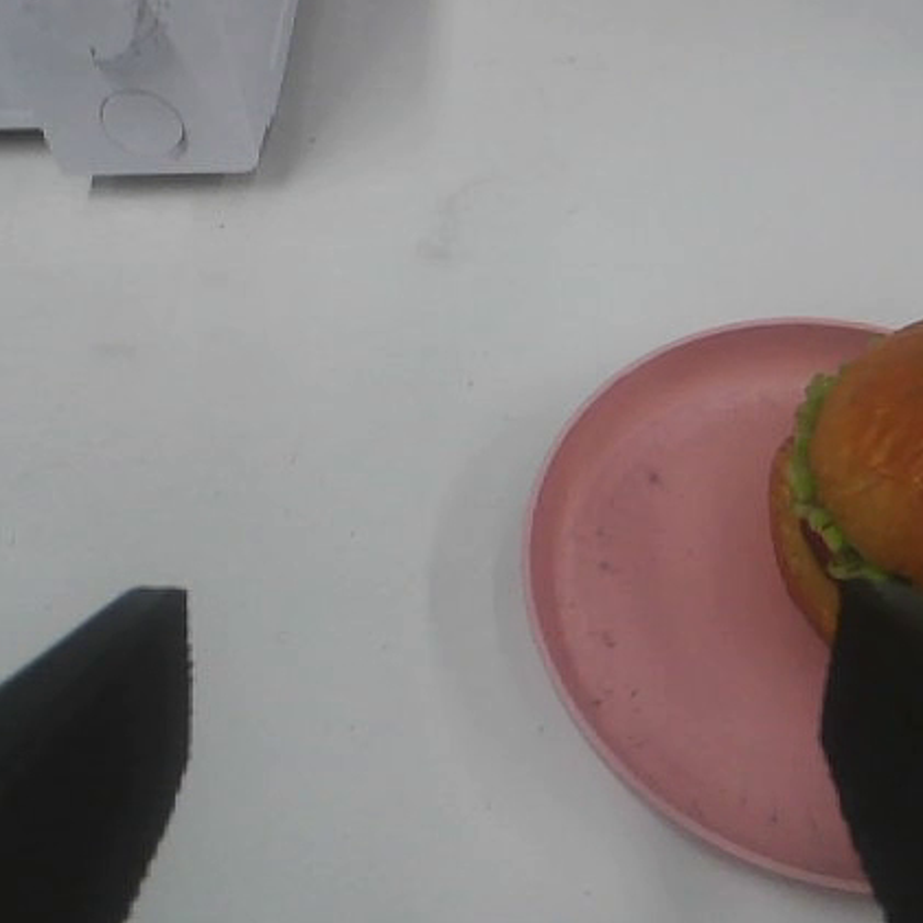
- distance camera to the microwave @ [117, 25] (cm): 43
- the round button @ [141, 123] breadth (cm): 4
